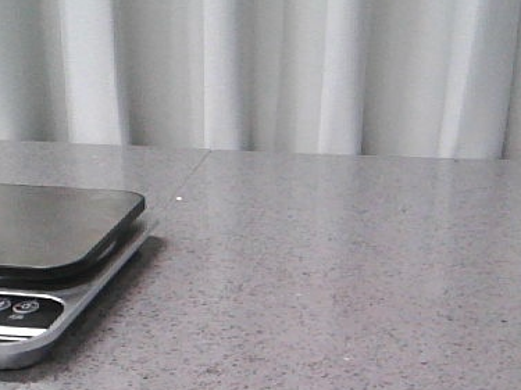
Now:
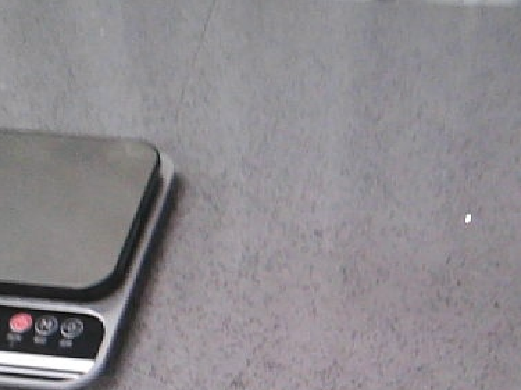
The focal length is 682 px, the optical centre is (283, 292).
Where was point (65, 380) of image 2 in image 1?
[9, 342]
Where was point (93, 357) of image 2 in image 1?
[46, 326]
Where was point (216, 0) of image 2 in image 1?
[210, 152]
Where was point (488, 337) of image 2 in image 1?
[499, 343]
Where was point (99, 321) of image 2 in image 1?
[58, 303]
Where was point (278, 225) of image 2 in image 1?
[263, 268]
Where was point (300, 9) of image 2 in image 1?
[288, 158]
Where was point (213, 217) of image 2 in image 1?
[195, 262]
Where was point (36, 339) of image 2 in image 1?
out of view
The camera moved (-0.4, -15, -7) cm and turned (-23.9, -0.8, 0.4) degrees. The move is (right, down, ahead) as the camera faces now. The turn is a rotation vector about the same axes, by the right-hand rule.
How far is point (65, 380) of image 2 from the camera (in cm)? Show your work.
In image 1: (9, 342)
Lens distortion: small
Corrected for the turn = (9, 342) rotated by (23.9, 0.8, -0.4) degrees = (4, 50)
Shift in y = 50 - 380 = -330 px
Pixels from centre = 50 - 292 = -242 px
Depth = (focal length * move down - pixels from centre * move ahead) / shift = (682 * (-15) - (-242) * (-7)) / (-330) = (-10230 - 1694) / (-330) = -11924 / (-330) = 36.1 cm
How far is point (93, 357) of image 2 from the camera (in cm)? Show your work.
In image 1: (46, 326)
Lens distortion: small
Corrected for the turn = (46, 326) rotated by (23.9, 0.8, -0.4) degrees = (40, 32)
Shift in y = 32 - 357 = -325 px
Pixels from centre = 32 - 292 = -260 px
Depth = (focal length * move down - pixels from centre * move ahead) / shift = (682 * (-15) - (-260) * (-7)) / (-325) = (-10230 - 1820) / (-325) = -12050 / (-325) = 37.1 cm
